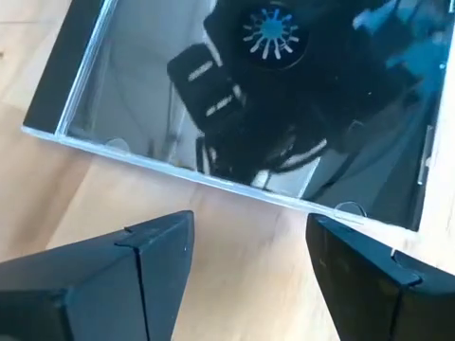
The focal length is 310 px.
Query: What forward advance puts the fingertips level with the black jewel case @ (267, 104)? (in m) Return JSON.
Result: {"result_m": 0.035}
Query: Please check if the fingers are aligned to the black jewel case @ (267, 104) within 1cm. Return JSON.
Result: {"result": false}
